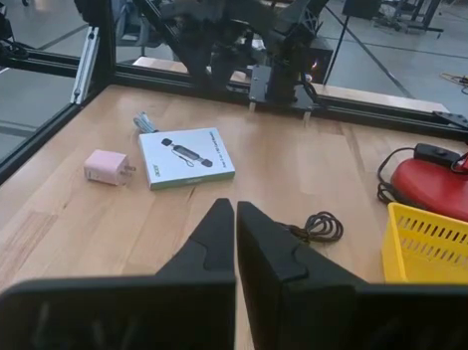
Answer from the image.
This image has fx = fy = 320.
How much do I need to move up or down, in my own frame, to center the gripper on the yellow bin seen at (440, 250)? Down: 15.2 cm
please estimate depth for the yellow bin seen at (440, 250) Around 35.7 cm
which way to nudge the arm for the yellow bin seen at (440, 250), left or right Right
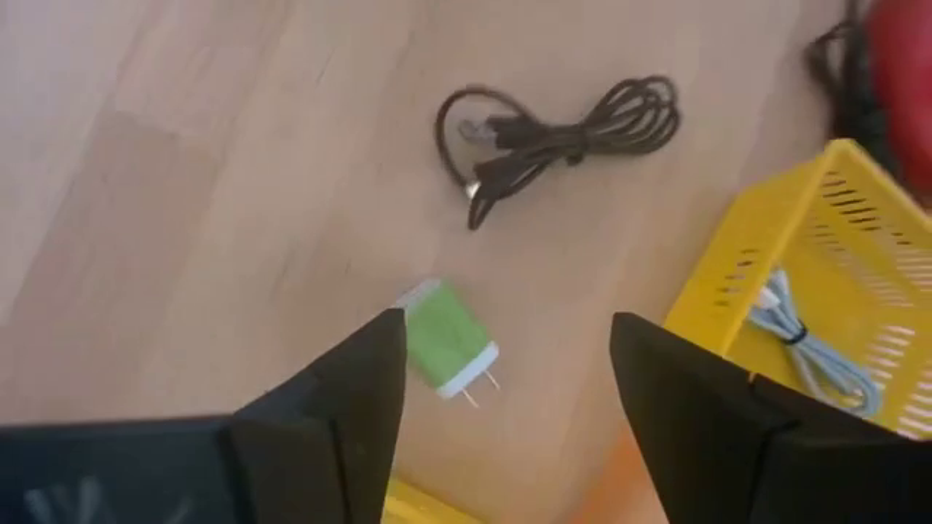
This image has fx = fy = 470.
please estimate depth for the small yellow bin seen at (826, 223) Around 24.1 cm
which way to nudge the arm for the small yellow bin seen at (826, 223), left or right Right
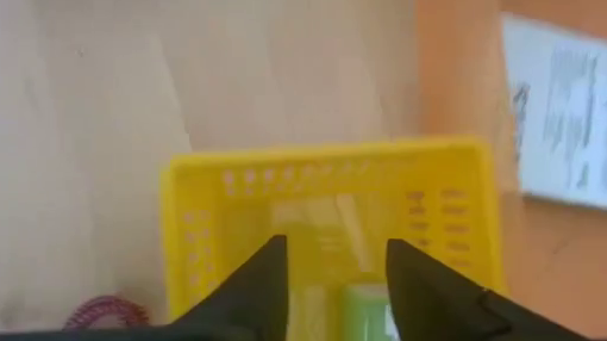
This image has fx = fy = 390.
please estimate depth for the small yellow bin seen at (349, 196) Around 18.2 cm
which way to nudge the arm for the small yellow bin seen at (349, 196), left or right Right
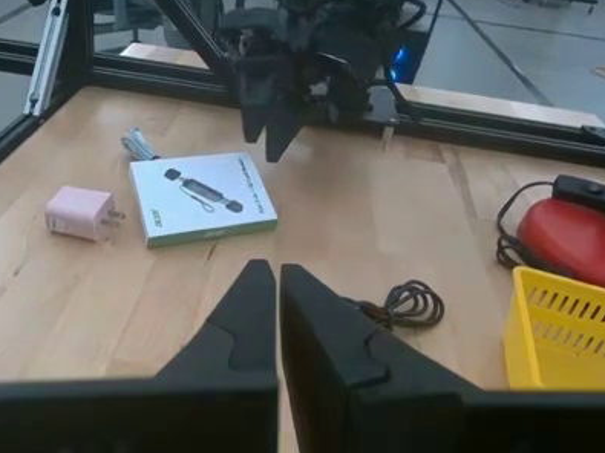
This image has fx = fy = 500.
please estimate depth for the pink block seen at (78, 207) Around 40.4 cm
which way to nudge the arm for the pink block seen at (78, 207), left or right Left
